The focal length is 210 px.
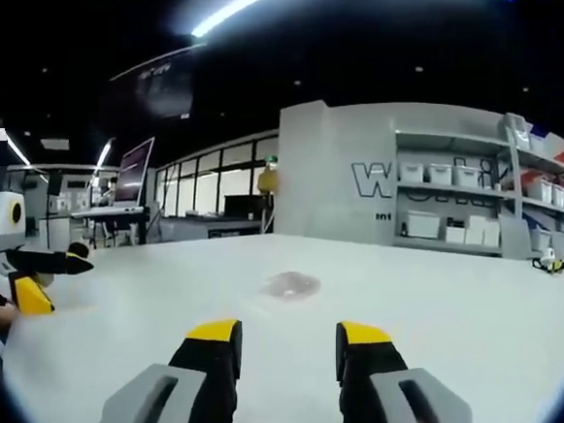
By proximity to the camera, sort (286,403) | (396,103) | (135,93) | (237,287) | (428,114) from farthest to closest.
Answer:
1. (396,103)
2. (428,114)
3. (135,93)
4. (237,287)
5. (286,403)

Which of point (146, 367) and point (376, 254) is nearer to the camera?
point (146, 367)

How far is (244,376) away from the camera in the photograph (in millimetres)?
124

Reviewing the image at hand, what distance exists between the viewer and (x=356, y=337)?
0.080 meters

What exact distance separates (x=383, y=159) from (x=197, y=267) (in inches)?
106.21

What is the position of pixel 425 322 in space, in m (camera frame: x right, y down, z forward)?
(0.194, 0.144, 0.194)

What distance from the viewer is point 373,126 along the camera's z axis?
2.537m

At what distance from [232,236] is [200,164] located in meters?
3.331

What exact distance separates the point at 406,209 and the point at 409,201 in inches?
4.33

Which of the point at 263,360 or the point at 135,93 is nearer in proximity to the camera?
the point at 263,360

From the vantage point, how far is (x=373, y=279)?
39.1 cm

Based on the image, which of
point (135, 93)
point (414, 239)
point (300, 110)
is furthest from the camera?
point (300, 110)

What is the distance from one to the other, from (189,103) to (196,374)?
2.310ft

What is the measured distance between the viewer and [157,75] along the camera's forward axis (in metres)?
0.554

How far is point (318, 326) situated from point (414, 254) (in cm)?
67.4

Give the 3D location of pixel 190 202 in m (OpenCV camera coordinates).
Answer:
(-2.436, -0.282, 5.111)

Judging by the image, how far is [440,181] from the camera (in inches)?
66.96

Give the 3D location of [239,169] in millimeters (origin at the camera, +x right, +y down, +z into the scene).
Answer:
(-939, -943, 4412)

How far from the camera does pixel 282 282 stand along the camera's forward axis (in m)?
0.373

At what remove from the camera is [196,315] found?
0.718 feet

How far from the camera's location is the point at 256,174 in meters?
4.175

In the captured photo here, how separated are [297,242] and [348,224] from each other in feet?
1.519

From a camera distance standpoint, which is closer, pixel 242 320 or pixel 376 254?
pixel 242 320
